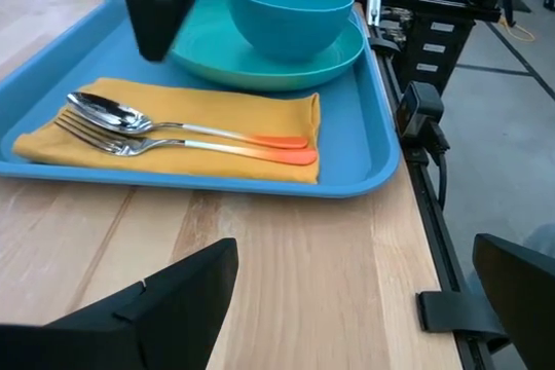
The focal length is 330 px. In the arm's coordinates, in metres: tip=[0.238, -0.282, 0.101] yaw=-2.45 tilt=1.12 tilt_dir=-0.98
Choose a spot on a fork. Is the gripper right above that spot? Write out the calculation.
Fork: pixel (121, 145)
Going straight down, the gripper lands at: (298, 360)
Error right in the picture ≈ -0.159 m
Error up in the picture ≈ 0.155 m
Picture right, in the arm's axes = (cos(yaw), sin(yaw)) = (cos(-2.45), sin(-2.45)) = (-0.770, -0.638)
Picture up, in the arm's axes = (-sin(yaw), cos(yaw)) = (0.638, -0.770)
Move = error right · picture right + error up · picture up = -0.159 · (-0.770, -0.638) + 0.155 · (0.638, -0.770) = (0.221, -0.018) m
Goal = tip + move = (0.238, -0.282) + (0.221, -0.018) = (0.459, -0.300) m
Length of the move = √(0.221² + (-0.018)²) = 0.222 m
Lined up (within 0.02 m)? 0.222 ≥ 0.02, so no
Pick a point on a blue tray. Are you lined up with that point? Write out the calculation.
Blue tray: pixel (91, 52)
Going straight down, the gripper lands at: (298, 360)
Error right in the picture ≈ -0.264 m
Error up in the picture ≈ 0.324 m
Picture right, in the arm's axes = (cos(yaw), sin(yaw)) = (cos(-2.45), sin(-2.45)) = (-0.770, -0.638)
Picture up, in the arm's axes = (-sin(yaw), cos(yaw)) = (0.638, -0.770)
Move = error right · picture right + error up · picture up = -0.264 · (-0.770, -0.638) + 0.324 · (0.638, -0.770) = (0.410, -0.081) m
Goal = tip + move = (0.238, -0.282) + (0.410, -0.081) = (0.648, -0.363) m
Length of the move = √(0.410² + (-0.081)²) = 0.418 m
Lined up (within 0.02 m)? 0.418 ≥ 0.02, so no
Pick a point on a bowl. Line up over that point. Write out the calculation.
Bowl: pixel (291, 29)
Going straight down, the gripper lands at: (298, 360)
Error right in the picture ≈ -0.035 m
Error up in the picture ≈ 0.312 m
Picture right, in the arm's axes = (cos(yaw), sin(yaw)) = (cos(-2.45), sin(-2.45)) = (-0.770, -0.638)
Picture up, in the arm's axes = (-sin(yaw), cos(yaw)) = (0.638, -0.770)
Move = error right · picture right + error up · picture up = -0.035 · (-0.770, -0.638) + 0.312 · (0.638, -0.770) = (0.226, -0.218) m
Goal = tip + move = (0.238, -0.282) + (0.226, -0.218) = (0.464, -0.500) m
Length of the move = √(0.226² + (-0.218)²) = 0.314 m
Lined up before the move (within 0.02 m)? 0.314 ≥ 0.02, so no
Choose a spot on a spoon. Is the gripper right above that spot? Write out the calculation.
Spoon: pixel (119, 118)
Going straight down, the gripper lands at: (298, 360)
Error right in the picture ≈ -0.169 m
Error up in the picture ≈ 0.180 m
Picture right, in the arm's axes = (cos(yaw), sin(yaw)) = (cos(-2.45), sin(-2.45)) = (-0.770, -0.638)
Picture up, in the arm's axes = (-sin(yaw), cos(yaw)) = (0.638, -0.770)
Move = error right · picture right + error up · picture up = -0.169 · (-0.770, -0.638) + 0.180 · (0.638, -0.770) = (0.245, -0.031) m
Goal = tip + move = (0.238, -0.282) + (0.245, -0.031) = (0.483, -0.313) m
Length of the move = √(0.245² + (-0.031)²) = 0.247 m
Lined up (within 0.02 m)? 0.247 ≥ 0.02, so no
